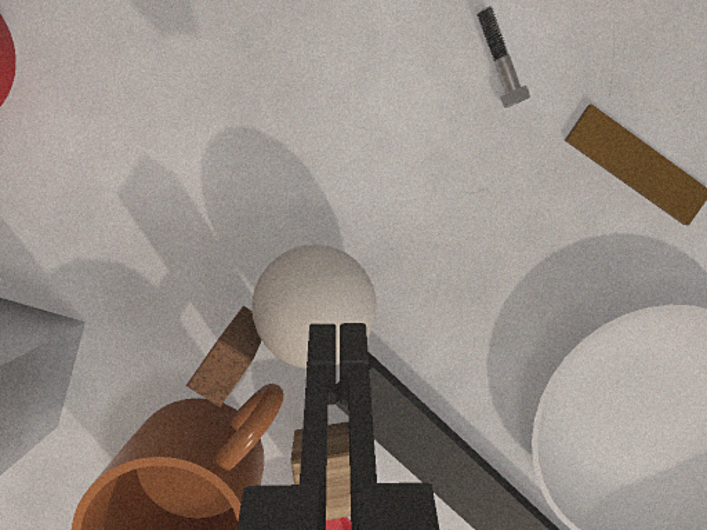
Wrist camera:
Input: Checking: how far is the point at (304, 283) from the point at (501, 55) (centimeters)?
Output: 14 cm
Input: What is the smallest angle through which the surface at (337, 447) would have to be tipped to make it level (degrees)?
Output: 89 deg
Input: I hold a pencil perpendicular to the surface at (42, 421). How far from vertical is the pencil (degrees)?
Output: 90 deg
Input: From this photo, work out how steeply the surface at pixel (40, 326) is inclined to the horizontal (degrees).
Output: 90 deg
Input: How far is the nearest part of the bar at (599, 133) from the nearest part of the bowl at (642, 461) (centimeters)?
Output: 5 cm
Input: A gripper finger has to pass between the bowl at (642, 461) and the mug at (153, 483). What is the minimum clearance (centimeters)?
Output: 12 cm
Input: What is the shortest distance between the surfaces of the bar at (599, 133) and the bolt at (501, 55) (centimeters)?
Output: 3 cm
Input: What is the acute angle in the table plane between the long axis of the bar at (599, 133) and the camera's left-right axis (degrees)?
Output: 33 deg
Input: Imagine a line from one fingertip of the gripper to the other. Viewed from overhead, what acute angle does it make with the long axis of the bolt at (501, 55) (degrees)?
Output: 66 deg
